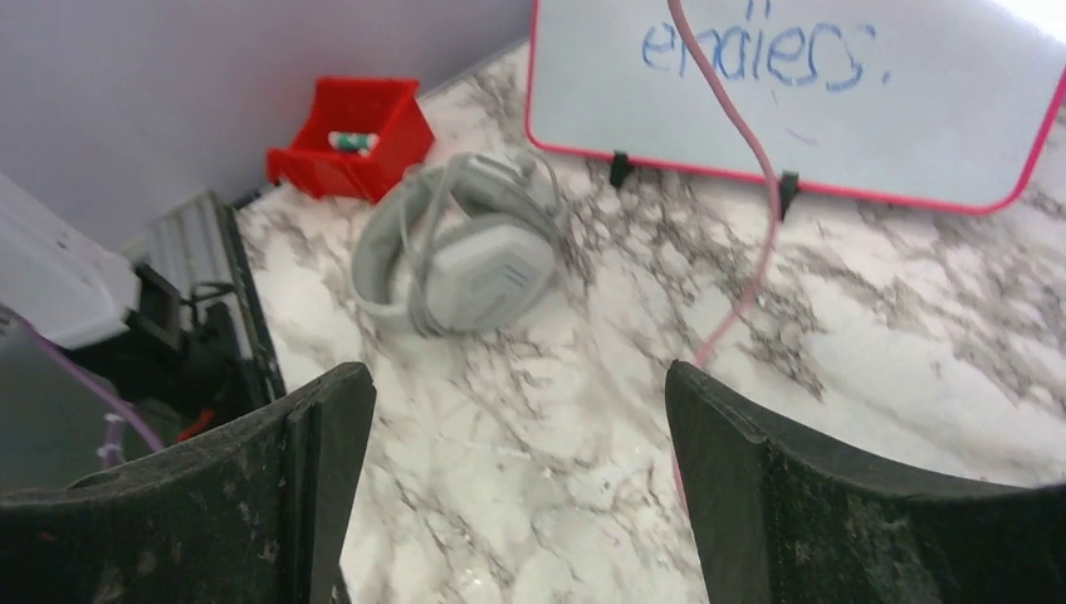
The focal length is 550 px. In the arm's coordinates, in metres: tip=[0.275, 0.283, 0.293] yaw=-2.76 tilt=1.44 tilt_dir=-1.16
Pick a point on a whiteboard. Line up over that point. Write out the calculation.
Whiteboard: pixel (898, 95)
Spot straight below the gripper: (616, 541)
Offset right in the image ~ 0.248 m
Offset up in the image ~ 0.291 m
Image right, in the arm's axes = (cos(yaw), sin(yaw)) = (cos(-2.76), sin(-2.76)) = (-0.928, -0.372)
Image up, in the arm's axes = (-sin(yaw), cos(yaw)) = (0.372, -0.928)
Move = offset right * image right + offset up * image up = 0.248 * (-0.928, -0.372) + 0.291 * (0.372, -0.928) = (-0.122, -0.362) m
New position = tip + move = (0.275, 0.283) + (-0.122, -0.362) = (0.153, -0.079) m
Distance to move = sqrt((-0.122)**2 + (-0.362)**2) = 0.382 m
Already lined up (within 0.02 m)? 0.382 >= 0.02, so no
